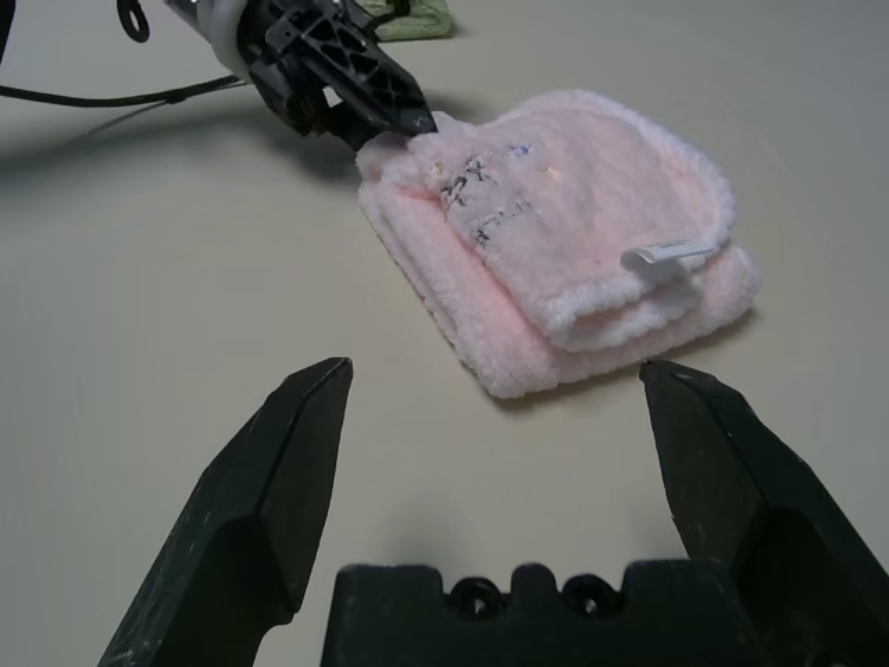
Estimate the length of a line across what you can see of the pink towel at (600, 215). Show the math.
True size ≈ 14.4 cm
Edges: (413, 284), (717, 172)
Size in the image = √((717 − 413)² + (284 − 172)²) = 324 px
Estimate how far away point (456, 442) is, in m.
0.182
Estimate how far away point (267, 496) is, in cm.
7.8
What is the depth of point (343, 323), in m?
0.218
